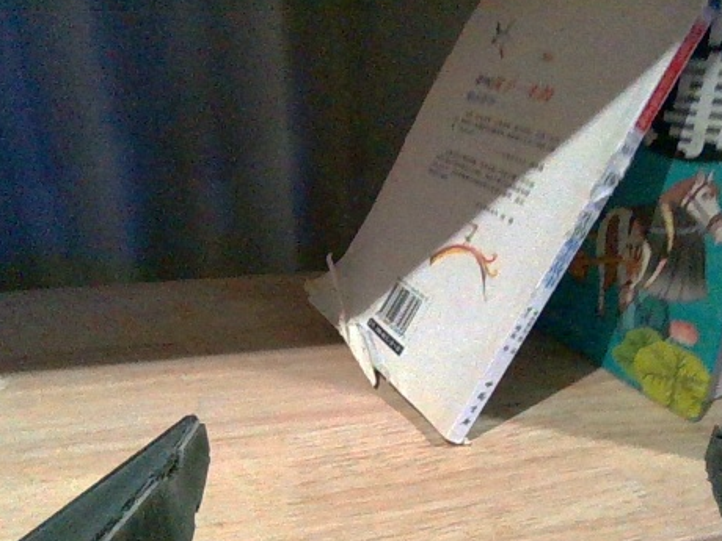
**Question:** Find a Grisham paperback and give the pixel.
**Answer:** Not visible

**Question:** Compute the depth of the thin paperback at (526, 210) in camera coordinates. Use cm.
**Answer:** 25.8

